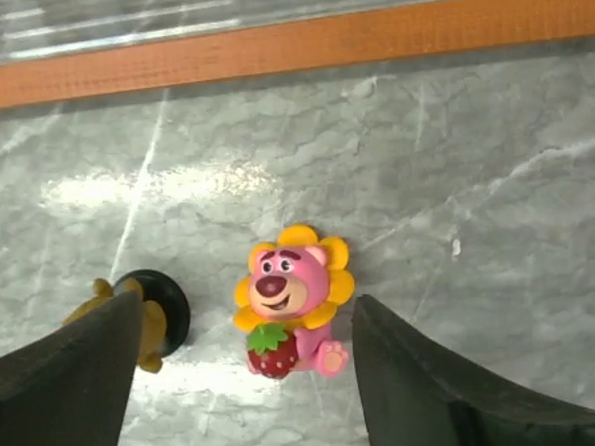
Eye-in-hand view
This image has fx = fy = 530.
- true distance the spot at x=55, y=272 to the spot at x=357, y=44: 0.192 m
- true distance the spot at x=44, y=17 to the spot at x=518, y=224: 0.256 m
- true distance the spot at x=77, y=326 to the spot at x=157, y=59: 0.158 m
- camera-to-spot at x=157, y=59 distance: 0.235 m
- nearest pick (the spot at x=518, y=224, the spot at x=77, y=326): the spot at x=77, y=326
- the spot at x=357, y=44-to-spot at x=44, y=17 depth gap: 0.048 m
